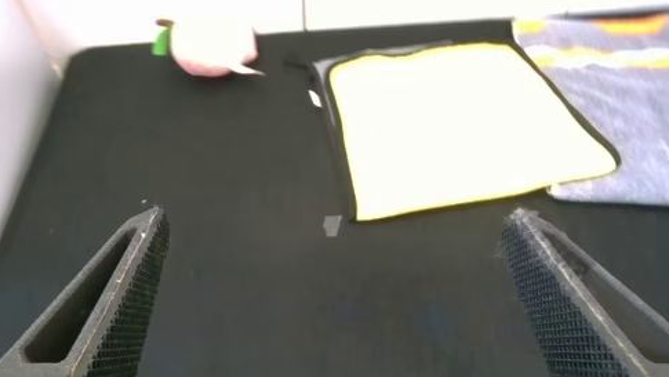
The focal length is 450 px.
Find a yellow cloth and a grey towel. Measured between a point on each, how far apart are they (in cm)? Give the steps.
Yellow cloth: pixel (464, 136), depth: about 51.7 cm
Grey towel: pixel (651, 83), depth: about 55.7 cm
Difference across the image: about 26.5 cm
Depth difference = 55.7 - 51.7 = 4.0 cm
Straight-line distance = sqrt(difference across the image^2 + depth difference^2) = sqrt(26.5^2 + 4.0^2) = 26.8 cm
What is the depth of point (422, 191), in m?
0.478
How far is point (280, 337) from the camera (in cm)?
40.2
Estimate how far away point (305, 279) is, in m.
0.435
